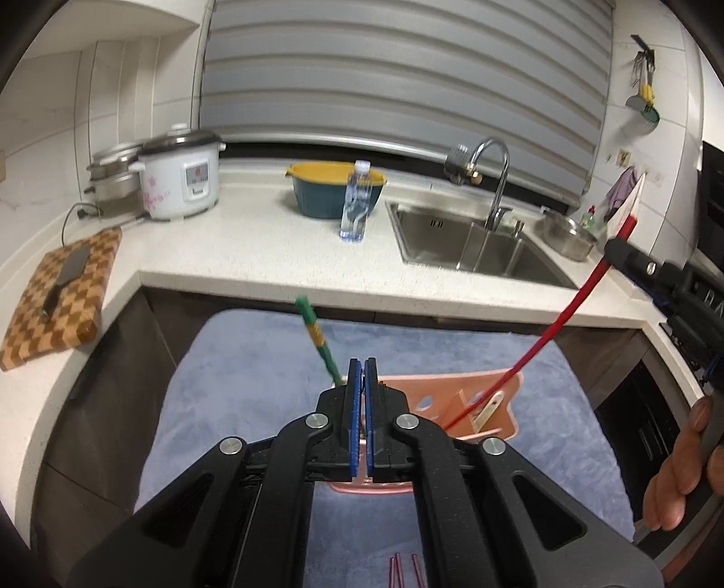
point-to-point distance the surface at (385, 103)–the surface at (294, 335) (centimetres) = 82
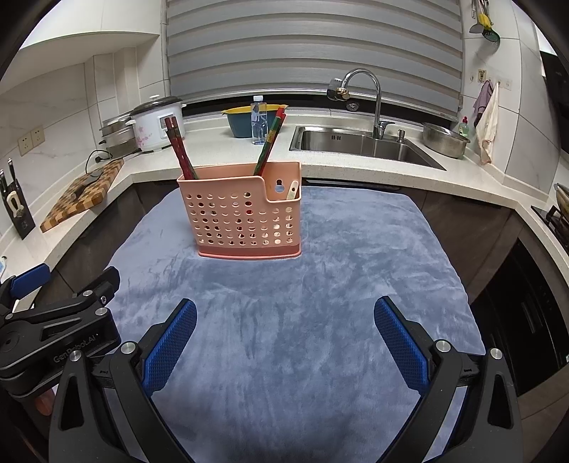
point-to-point distance the surface at (452, 192)–the surface at (434, 220) (centimetres) = 13
